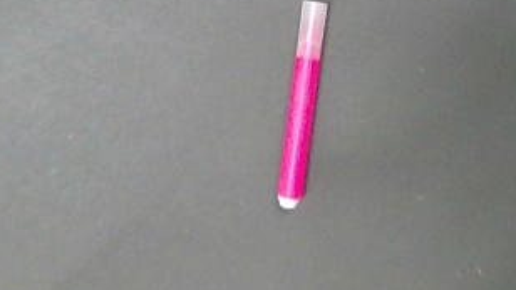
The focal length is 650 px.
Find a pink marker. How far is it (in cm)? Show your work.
Position in the image: (312, 20)
Edge pixels: (288, 209), (315, 3)
Size in pixels = √((315 - 288)² + (209 - 3)²) = 208 px
Real size ≈ 13.4 cm
Distance from the camera = focal length · real size / size in pixels = 650 · 13.4 / 208 = 41.9 cm
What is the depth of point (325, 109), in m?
0.427
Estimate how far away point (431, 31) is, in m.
0.420
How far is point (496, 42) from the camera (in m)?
0.424
